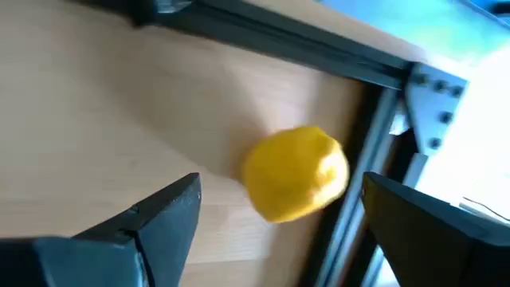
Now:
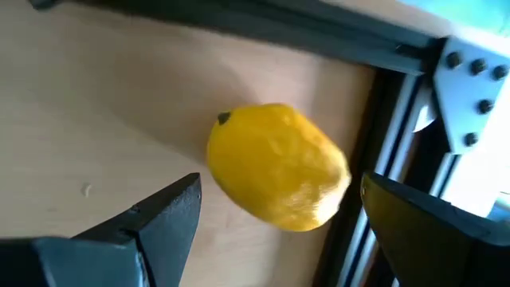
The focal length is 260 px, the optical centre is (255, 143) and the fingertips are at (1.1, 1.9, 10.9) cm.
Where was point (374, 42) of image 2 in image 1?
[361, 62]
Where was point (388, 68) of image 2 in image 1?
[371, 82]
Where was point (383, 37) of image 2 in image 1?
[368, 59]
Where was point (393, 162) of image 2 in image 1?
[375, 159]
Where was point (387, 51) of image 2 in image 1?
[371, 70]
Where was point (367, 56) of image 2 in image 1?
[356, 73]
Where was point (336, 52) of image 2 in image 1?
[334, 69]
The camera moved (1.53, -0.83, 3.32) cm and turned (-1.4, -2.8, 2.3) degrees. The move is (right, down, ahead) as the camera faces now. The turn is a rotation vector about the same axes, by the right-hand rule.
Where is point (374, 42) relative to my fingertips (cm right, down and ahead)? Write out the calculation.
Match in image 1: (361, 62)
Lens distortion: small
Corrected for the turn = (361, 62) rotated by (1.4, 2.8, -2.3) degrees = (373, 49)
Disparity in y = 49 - 42 = 7 px, too small to triangulate
Depth by eye ≈ 12.0 cm
Right of the camera = (x - centre x) * depth / focal length = (374 - 255) * 12.0 / 260 = 5.5 cm
Down from the camera = (y - centre y) * depth / focal length = (42 - 143) * 12.0 / 260 = -4.7 cm
Offset = (right, down, depth) - fingertips = (5.5, -4.7, 12.0) - (1.1, 1.9, 10.9) = (4.4, -6.6, 1.1) cm
If I closed now, would that point be between the fingertips? no
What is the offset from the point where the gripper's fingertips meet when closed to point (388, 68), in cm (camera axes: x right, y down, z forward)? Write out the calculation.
Match in image 1: (371, 82)
Lens distortion: small
Corrected for the turn = (371, 82) rotated by (1.4, 2.8, -2.3) degrees = (385, 69)
Disparity in x = 385 - 388 = -3 px, too small to triangulate
Depth by eye ≈ 12.7 cm
Right of the camera = (x - centre x) * depth / focal length = (388 - 255) * 12.7 / 260 = 6.5 cm
Down from the camera = (y - centre y) * depth / focal length = (68 - 143) * 12.7 / 260 = -3.7 cm
Offset = (right, down, depth) - fingertips = (6.5, -3.7, 12.7) - (1.1, 1.9, 10.9) = (5.4, -5.6, 1.8) cm
If I closed now, would that point be between the fingertips? no
